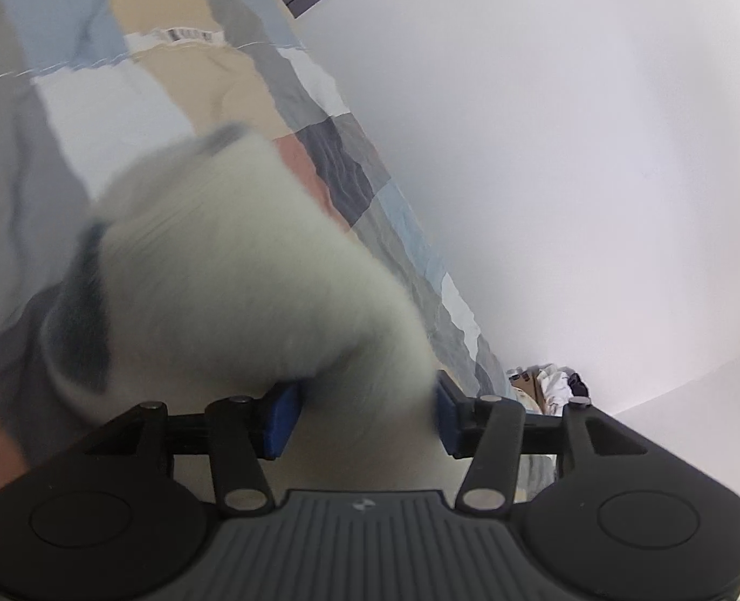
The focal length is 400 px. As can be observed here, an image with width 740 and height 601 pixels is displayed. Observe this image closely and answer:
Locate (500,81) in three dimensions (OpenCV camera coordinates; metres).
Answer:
(0.435, -0.721, 1.152)

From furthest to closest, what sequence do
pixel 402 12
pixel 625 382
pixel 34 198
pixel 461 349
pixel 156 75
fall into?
pixel 625 382, pixel 402 12, pixel 461 349, pixel 156 75, pixel 34 198

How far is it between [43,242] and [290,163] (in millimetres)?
404

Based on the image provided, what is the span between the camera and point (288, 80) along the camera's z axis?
675mm

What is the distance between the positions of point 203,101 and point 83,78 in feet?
0.578

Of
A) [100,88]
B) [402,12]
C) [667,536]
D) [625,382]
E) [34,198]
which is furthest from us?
[625,382]

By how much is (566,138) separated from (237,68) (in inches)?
43.48

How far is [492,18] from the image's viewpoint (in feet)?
3.452

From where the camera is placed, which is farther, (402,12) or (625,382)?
(625,382)

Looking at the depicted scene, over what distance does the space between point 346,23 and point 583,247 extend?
1.176 meters

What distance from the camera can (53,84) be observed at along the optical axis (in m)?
0.248

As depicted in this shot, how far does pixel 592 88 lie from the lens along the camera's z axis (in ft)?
3.519

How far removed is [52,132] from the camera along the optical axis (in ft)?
0.796

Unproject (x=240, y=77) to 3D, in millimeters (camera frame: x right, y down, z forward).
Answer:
(-199, -343, 537)

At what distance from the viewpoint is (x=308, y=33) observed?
1219 mm

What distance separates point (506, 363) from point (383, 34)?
137.6 centimetres

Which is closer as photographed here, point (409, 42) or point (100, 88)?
point (100, 88)

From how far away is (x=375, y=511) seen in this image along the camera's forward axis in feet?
0.197

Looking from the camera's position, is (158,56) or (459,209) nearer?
(158,56)

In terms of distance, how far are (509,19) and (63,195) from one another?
1.350 meters

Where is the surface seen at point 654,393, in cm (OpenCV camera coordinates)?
(134.8, 45.1, 154.4)

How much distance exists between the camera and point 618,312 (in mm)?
1423

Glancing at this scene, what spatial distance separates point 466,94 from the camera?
1.204m
